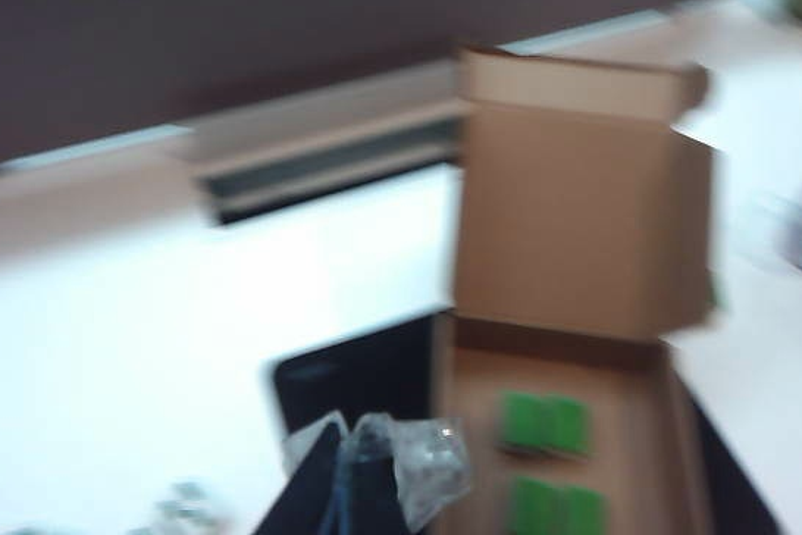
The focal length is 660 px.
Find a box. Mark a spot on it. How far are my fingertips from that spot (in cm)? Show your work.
Where the fingertips would meet: at (346, 451), depth ≈ 9.5 cm
Box: at (580, 259), depth ≈ 59.1 cm
Ahead = object depth − fingertip depth = 59.1 − 9.5 = 49.6 cm
Right of the fingertips ≈ 15.9 cm
Down from the fingertips ≈ 2.9 cm
Distance = √(ahead² + right² + down²) = √(49.6² + 15.9² + 2.9²) = 52.2 cm
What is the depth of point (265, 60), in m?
0.709
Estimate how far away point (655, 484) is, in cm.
56.0
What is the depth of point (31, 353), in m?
0.596
